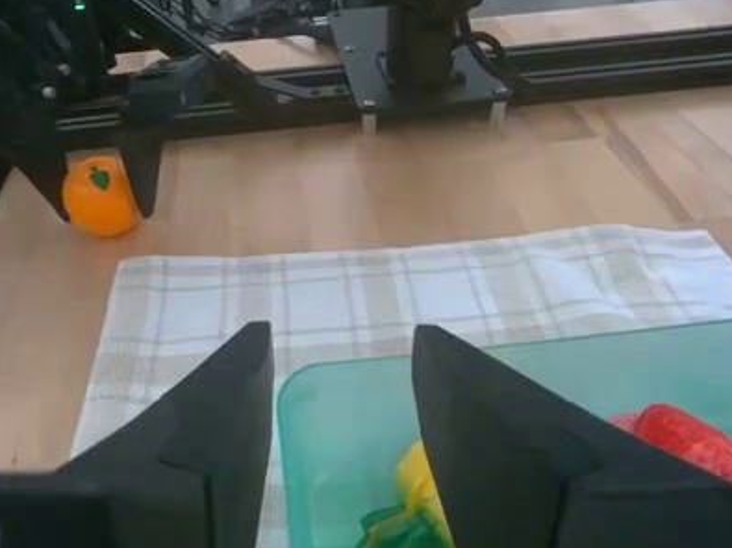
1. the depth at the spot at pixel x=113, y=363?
12.2 inches
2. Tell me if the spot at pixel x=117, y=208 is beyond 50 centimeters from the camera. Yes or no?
no
